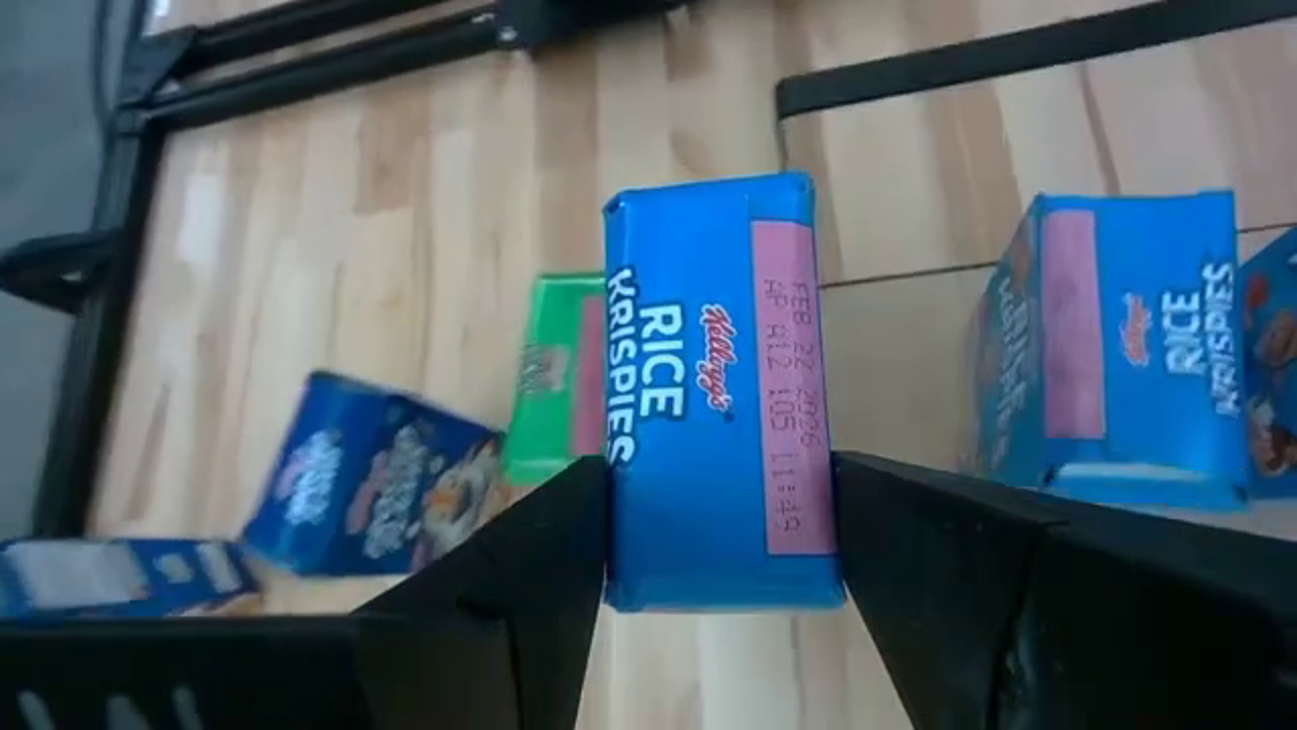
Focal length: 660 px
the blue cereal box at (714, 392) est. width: 3.4 centimetres.
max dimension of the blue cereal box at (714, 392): 6.9 centimetres.
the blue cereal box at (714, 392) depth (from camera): 10.3 centimetres.
